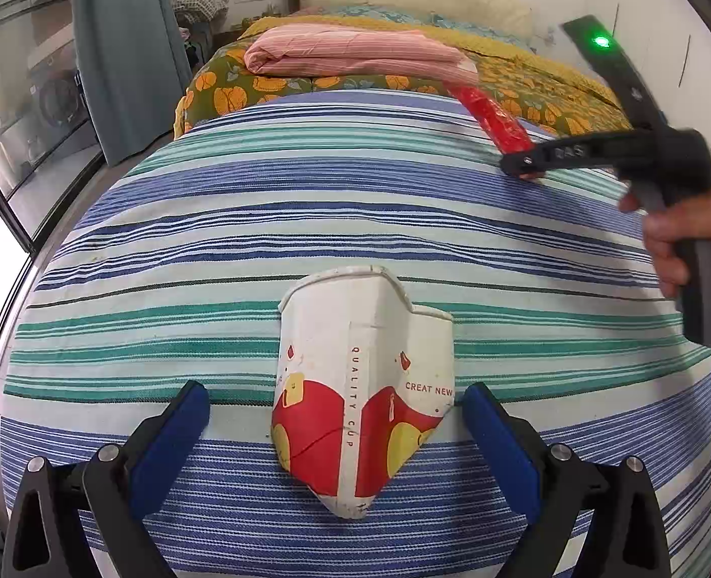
The spot at pixel (390, 280) is how far from the camera? 10.9cm
Say how far the spot at pixel (241, 389) is from the spot at pixel (347, 543). 7.0cm
I wonder if the spot at pixel (241, 389) is further away from the camera than the spot at pixel (119, 143). Yes or no? no
For the spot at pixel (431, 379) and the spot at pixel (347, 543), which is farther from the camera? the spot at pixel (431, 379)
Compute the depth of the spot at pixel (188, 518) in camera coordinates. 7.5cm
Can you measure the spot at pixel (390, 280) to the spot at pixel (336, 106)? 26.9cm
I'm wondering how far the spot at pixel (431, 379) is from the spot at pixel (119, 143). 168.5cm
